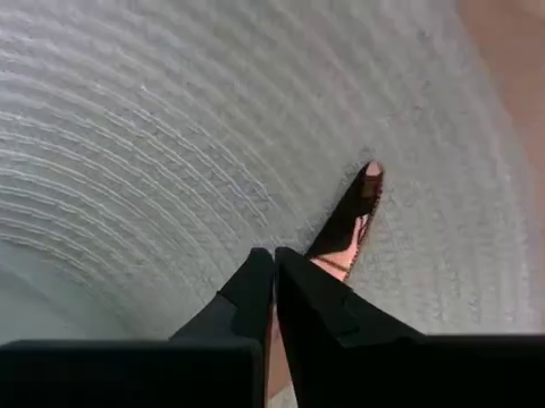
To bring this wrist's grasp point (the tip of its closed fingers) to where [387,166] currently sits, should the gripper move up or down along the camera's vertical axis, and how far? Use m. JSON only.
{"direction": "up", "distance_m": 0.029}

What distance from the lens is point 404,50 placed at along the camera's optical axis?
0.328 feet

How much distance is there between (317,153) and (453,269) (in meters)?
0.058

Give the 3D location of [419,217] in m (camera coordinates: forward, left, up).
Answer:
(0.115, -0.045, -0.004)

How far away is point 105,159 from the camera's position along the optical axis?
0.108 meters

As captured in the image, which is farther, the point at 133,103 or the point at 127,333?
the point at 127,333

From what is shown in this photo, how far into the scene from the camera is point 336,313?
0.221 ft

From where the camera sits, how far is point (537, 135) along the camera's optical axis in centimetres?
10.8

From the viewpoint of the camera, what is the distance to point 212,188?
11.2 cm

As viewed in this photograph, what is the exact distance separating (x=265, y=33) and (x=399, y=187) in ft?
0.192

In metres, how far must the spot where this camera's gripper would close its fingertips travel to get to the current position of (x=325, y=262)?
0.016

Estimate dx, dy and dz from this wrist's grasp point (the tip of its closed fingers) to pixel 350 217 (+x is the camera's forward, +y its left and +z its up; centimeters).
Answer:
(0.5, -2.0, 1.4)

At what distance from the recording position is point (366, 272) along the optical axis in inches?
4.78

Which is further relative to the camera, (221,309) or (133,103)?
(133,103)

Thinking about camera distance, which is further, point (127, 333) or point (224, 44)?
point (127, 333)

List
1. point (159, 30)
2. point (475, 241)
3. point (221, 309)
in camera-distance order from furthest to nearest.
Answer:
point (475, 241) > point (159, 30) > point (221, 309)

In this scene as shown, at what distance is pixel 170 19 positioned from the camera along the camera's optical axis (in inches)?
3.80

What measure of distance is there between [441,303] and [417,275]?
14 millimetres

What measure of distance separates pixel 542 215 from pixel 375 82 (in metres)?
0.066

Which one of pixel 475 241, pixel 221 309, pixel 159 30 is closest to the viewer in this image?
pixel 221 309

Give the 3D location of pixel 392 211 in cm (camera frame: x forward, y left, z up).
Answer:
(11.5, -3.6, -0.2)

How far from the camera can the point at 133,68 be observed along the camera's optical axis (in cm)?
10.0

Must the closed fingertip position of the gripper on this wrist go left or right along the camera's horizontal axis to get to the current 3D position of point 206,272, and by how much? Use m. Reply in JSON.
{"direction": "left", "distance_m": 0.025}

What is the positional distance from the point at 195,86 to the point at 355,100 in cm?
4.5

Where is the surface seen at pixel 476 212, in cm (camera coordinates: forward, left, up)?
(11.5, -6.1, -0.3)

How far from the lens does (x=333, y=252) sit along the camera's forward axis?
119 millimetres

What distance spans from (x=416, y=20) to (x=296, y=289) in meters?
0.076
